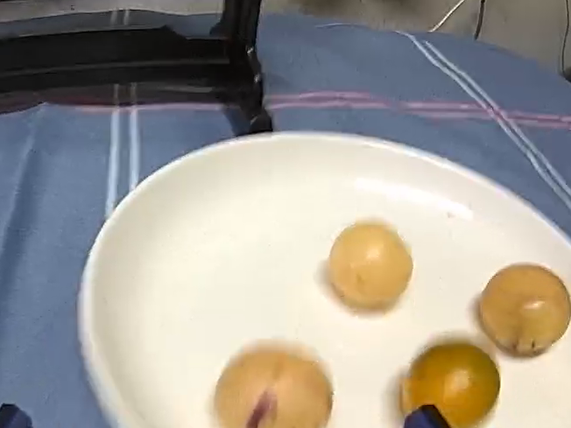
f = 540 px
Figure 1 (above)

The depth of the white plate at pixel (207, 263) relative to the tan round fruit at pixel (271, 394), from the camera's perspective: farther.
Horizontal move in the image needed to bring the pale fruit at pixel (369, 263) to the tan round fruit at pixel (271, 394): left.
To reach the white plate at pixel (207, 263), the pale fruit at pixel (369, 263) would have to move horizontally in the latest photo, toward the left.
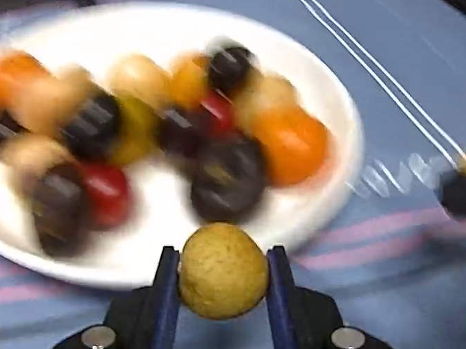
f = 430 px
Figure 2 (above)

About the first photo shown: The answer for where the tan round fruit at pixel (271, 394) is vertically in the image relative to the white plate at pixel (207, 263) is down.
